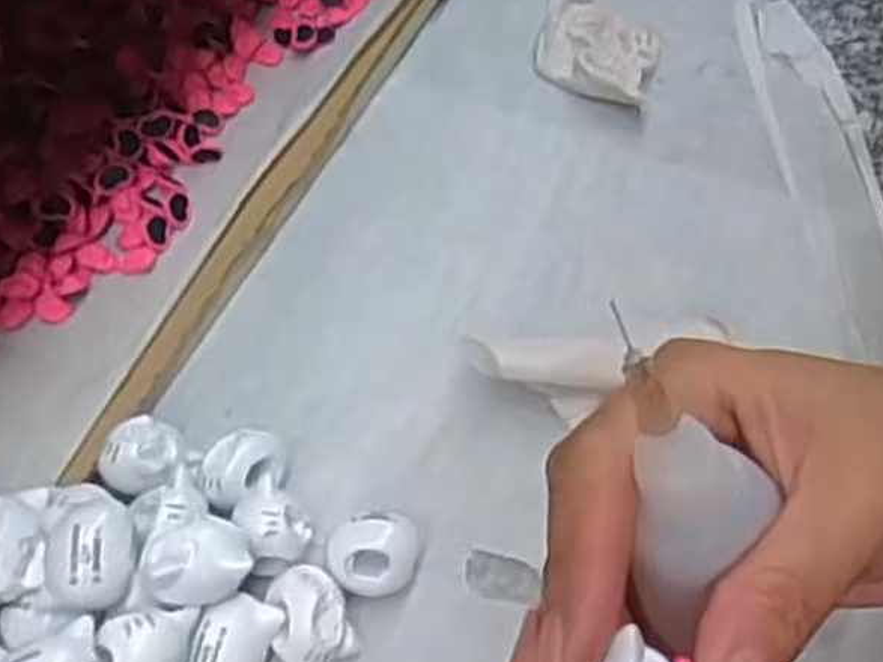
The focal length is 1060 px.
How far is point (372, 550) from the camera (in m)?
0.283
